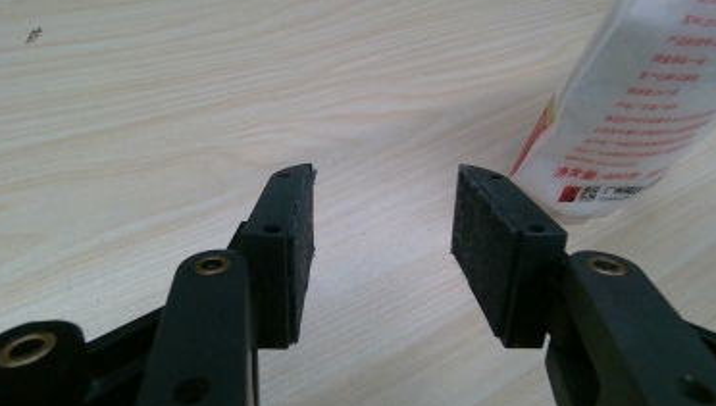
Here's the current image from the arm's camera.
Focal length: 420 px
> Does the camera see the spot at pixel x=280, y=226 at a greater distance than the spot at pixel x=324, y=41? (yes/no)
no
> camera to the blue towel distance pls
not in view
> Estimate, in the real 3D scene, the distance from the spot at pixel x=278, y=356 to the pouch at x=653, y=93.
6.0 inches
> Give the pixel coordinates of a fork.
not in the image
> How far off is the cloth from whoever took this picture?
cloth not visible
